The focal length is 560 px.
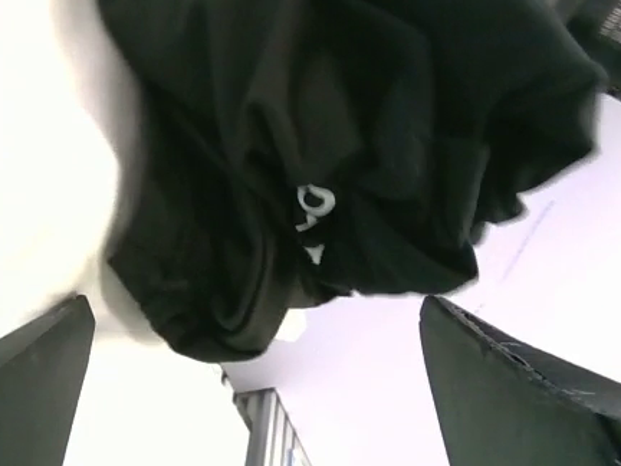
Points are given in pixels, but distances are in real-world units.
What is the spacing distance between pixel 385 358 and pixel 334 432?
134 millimetres

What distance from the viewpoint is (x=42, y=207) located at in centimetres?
12.3

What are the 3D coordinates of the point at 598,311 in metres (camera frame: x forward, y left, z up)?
(0.564, -0.280, -0.076)

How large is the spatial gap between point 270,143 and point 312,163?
1.1cm

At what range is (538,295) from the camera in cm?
55.4

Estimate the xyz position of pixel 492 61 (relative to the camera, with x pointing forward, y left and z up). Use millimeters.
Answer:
(133, -42, 40)

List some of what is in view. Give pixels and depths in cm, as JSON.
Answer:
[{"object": "bunched black t-shirt", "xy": [371, 110], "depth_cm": 14.0}]

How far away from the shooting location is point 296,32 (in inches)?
5.19

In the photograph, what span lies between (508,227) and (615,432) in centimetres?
46.1

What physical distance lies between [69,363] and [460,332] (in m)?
0.089

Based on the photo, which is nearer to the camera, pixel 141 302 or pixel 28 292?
pixel 28 292

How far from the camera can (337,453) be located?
0.684 meters

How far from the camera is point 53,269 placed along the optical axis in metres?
0.130

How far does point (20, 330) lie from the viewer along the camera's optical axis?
111 millimetres

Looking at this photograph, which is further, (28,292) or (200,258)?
(200,258)

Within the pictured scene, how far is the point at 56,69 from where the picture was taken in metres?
0.124

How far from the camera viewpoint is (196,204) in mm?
149

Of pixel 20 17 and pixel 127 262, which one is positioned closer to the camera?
pixel 20 17
